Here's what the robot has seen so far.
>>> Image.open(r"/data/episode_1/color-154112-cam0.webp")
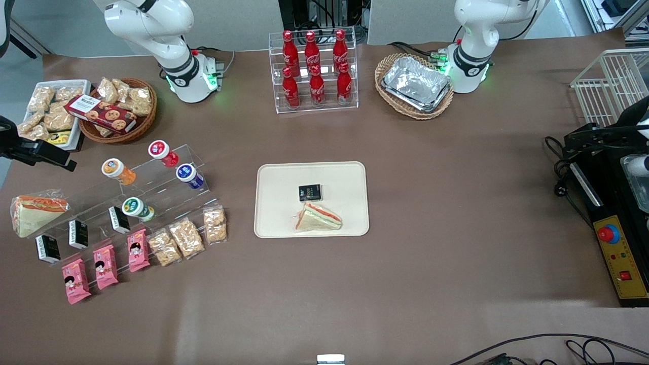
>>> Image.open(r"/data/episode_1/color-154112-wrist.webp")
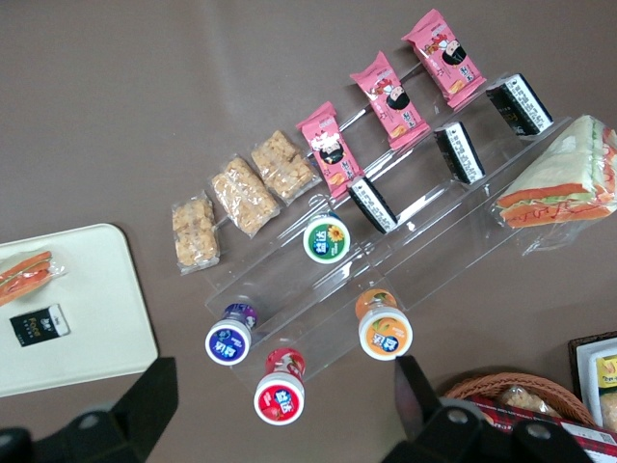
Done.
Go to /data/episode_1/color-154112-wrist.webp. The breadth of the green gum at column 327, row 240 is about 2.2 inches.
